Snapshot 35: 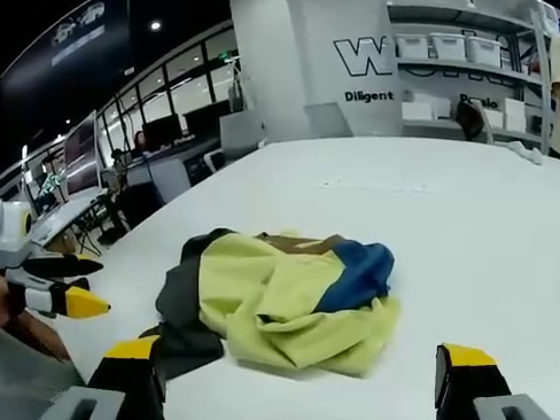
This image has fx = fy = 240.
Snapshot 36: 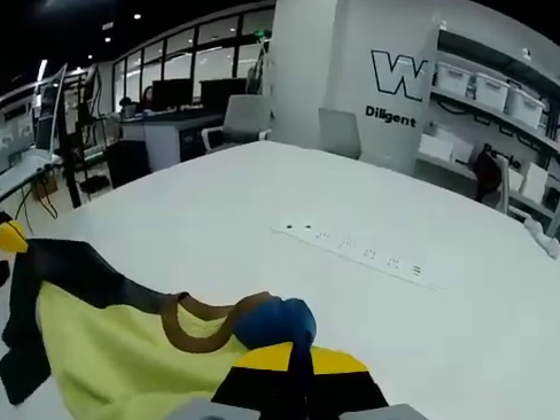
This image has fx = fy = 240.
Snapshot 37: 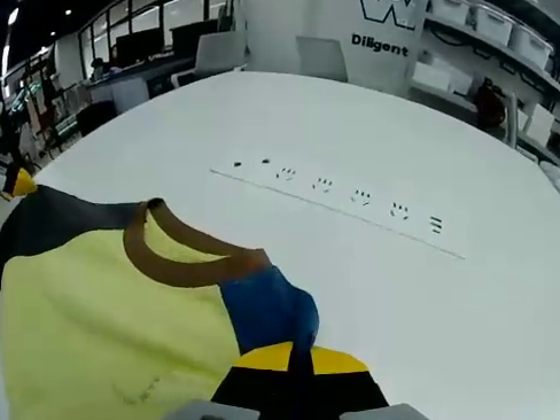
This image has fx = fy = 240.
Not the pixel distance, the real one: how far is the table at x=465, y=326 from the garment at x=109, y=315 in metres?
Around 0.268 metres.
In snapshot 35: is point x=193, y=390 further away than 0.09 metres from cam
Yes.
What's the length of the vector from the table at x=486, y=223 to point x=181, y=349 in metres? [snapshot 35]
Around 0.492 metres.
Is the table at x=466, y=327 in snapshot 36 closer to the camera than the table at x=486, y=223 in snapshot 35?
Yes.
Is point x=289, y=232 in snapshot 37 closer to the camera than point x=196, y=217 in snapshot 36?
Yes.
